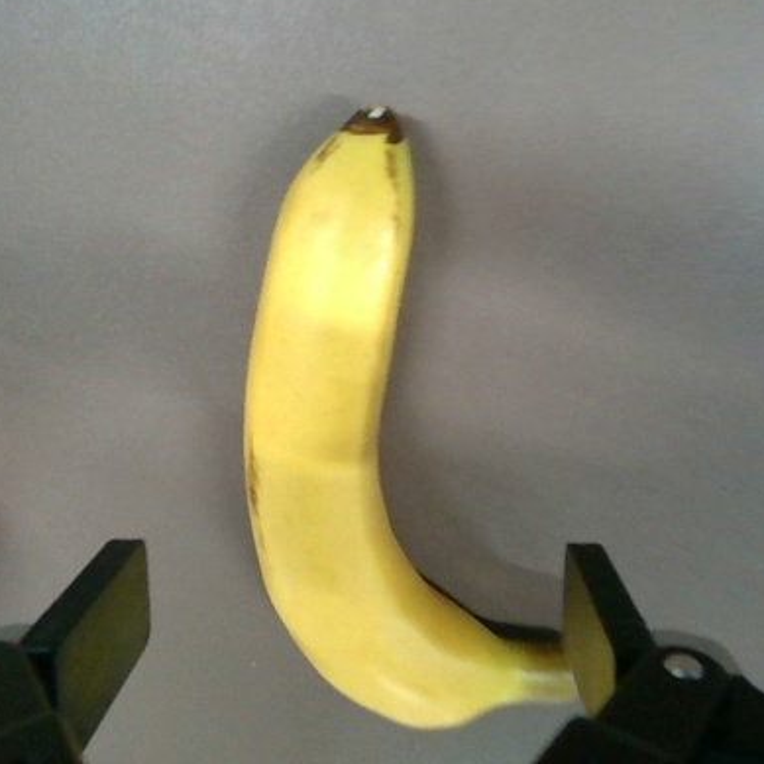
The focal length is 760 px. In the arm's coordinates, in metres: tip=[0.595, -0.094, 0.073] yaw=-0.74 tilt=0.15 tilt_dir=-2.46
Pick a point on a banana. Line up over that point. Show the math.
Banana: pixel (340, 433)
Going straight down, the gripper lands at: (368, 492)
Error right in the image: about -0.005 m
Error up in the image: about 0.019 m
Image right, in the arm's axes = (cos(yaw), sin(yaw)) = (cos(-0.74), sin(-0.74)) = (0.738, -0.674)
Image up, in the arm's axes = (-sin(yaw), cos(yaw)) = (0.674, 0.738)
Move = error right * image right + error up * image up = -0.005 * (0.738, -0.674) + 0.019 * (0.674, 0.738) = (0.009, 0.017) m
Target = tip + move = (0.595, -0.094) + (0.009, 0.017) = (0.604, -0.077) m
Length of the move = sqrt(0.009^2 + 0.017^2) = 0.019 m
Already lined up (within 0.02 m)? 0.019 < 0.02, so yes
